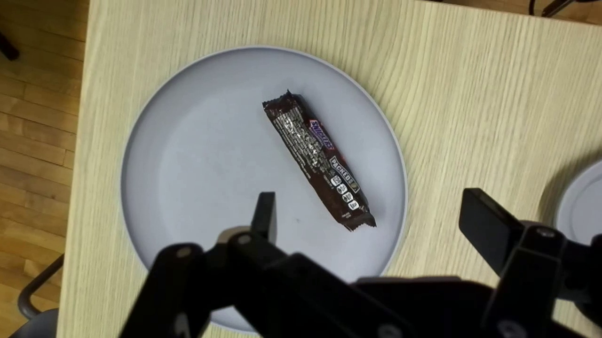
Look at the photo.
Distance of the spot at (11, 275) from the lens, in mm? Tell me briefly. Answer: Somewhere near 1340 millimeters.
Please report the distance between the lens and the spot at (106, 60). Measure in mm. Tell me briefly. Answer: Somewhere near 334 millimeters.
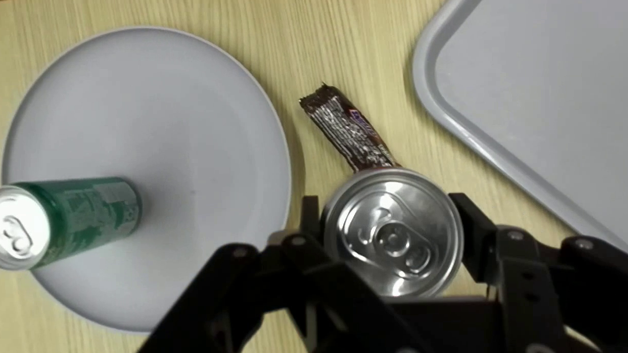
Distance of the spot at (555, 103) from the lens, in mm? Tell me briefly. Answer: Somewhere near 309 millimeters.
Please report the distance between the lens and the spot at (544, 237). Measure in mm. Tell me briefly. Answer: Somewhere near 306 millimeters.
